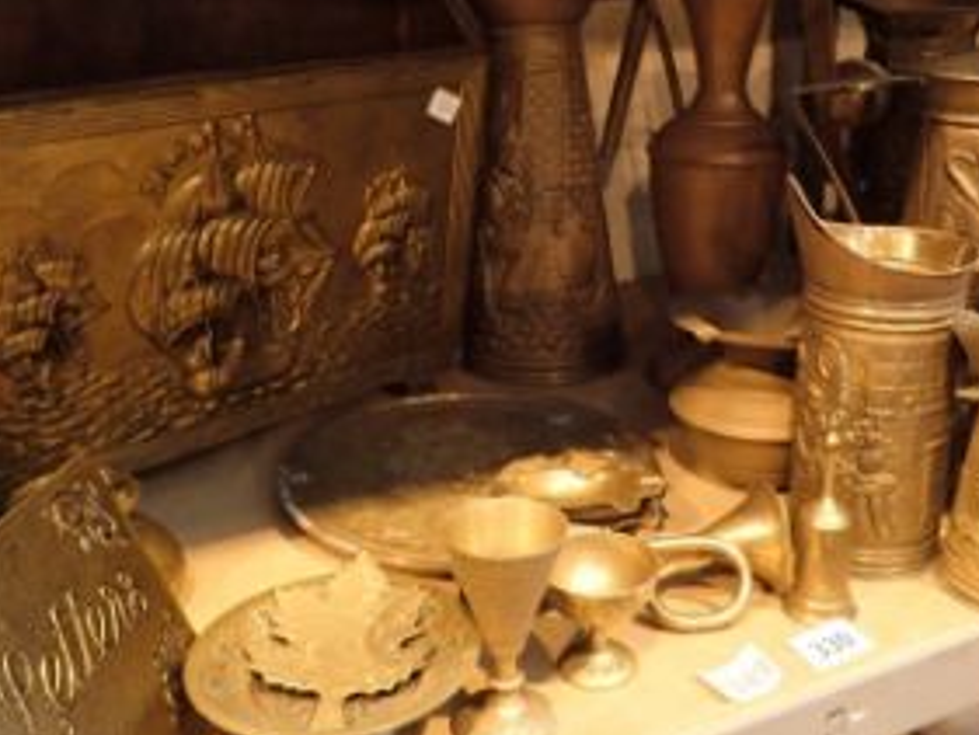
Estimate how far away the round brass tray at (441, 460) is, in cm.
86.2
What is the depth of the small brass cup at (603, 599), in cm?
67.9
